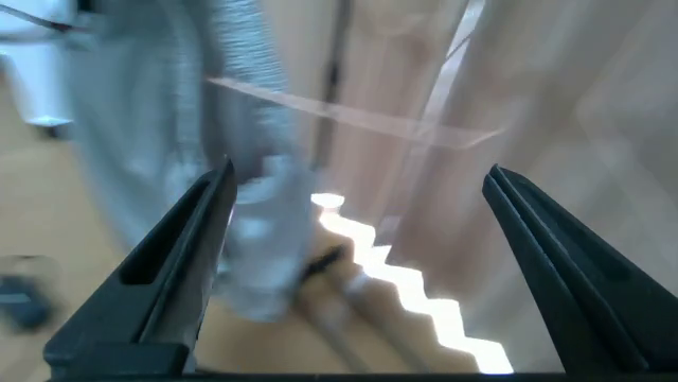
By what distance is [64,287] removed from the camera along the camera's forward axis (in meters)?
1.095

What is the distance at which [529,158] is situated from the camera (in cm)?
71.0

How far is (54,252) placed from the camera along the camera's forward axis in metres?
1.173

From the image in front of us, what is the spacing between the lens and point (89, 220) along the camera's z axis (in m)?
1.267

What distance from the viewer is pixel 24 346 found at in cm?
93.9

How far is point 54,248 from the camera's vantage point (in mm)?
1179

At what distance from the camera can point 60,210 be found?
50.37 inches
